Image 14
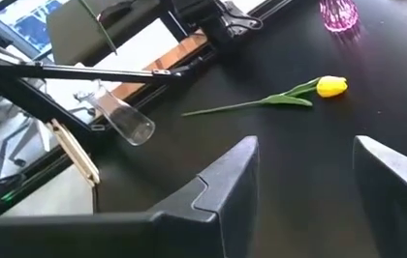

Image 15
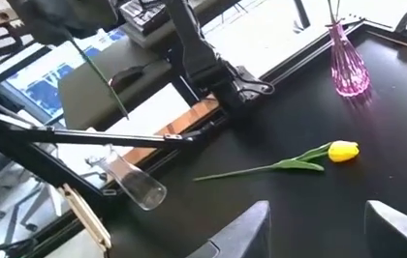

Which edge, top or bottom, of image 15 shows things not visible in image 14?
top
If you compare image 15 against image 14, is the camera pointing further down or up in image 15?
up
